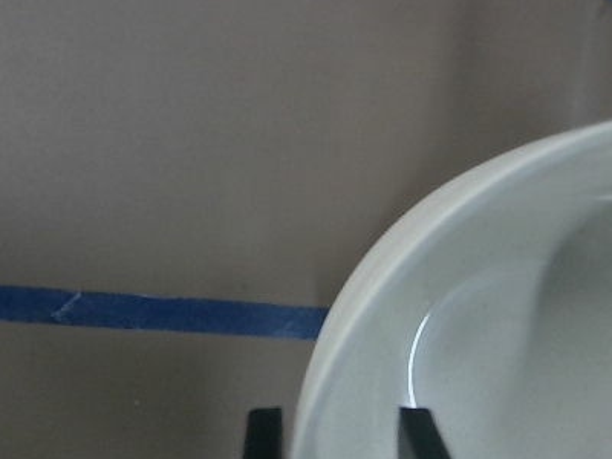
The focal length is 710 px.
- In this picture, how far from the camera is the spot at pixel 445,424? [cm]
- Roughly 20.3 centimetres.
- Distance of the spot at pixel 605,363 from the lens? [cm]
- Roughly 20.6 centimetres.
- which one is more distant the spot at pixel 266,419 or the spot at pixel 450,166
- The spot at pixel 450,166.
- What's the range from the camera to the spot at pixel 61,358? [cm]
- Roughly 19.8 centimetres.
